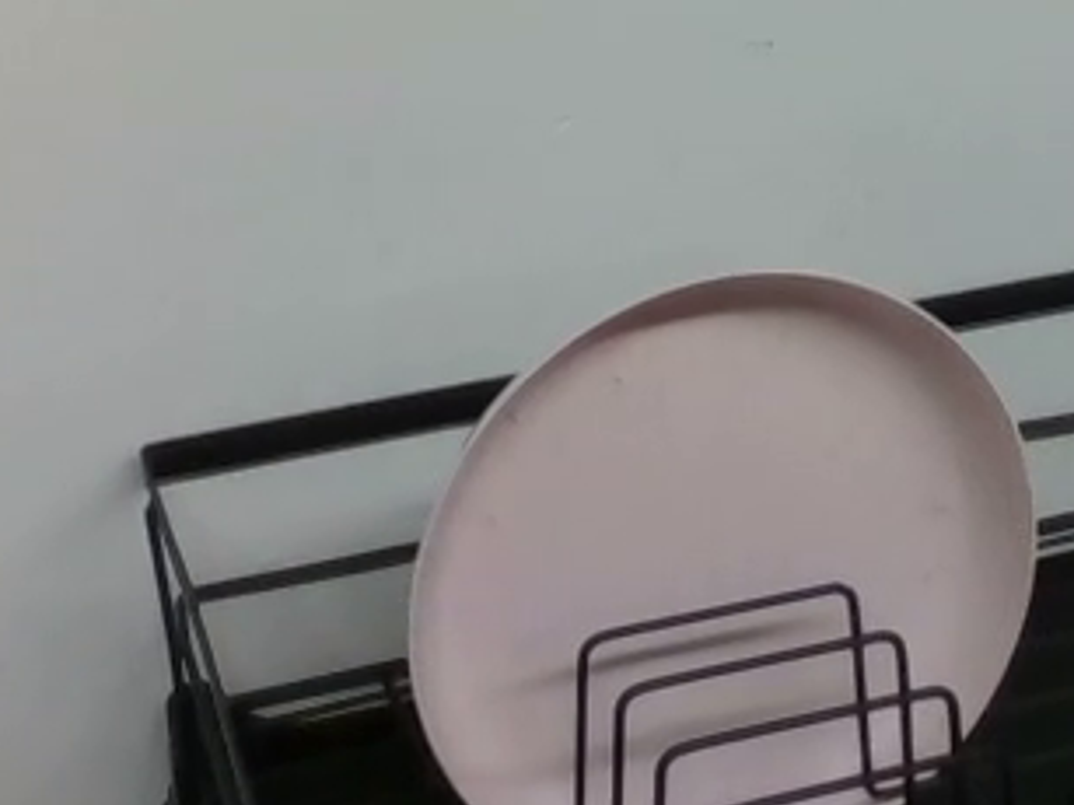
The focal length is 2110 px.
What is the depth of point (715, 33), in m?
0.691
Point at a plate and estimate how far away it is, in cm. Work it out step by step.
Pixel: (739, 442)
Edge pixels: (428, 731), (1016, 437)
Size in pixels = √((1016 - 428)² + (731 - 437)²) = 657 px
Actual size ≈ 20.1 cm
Distance from the camera = focal length × actual size / size in pixels = 2110 × 20.1 / 657 = 64.6 cm
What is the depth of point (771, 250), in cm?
72.8
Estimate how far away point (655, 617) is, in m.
0.651
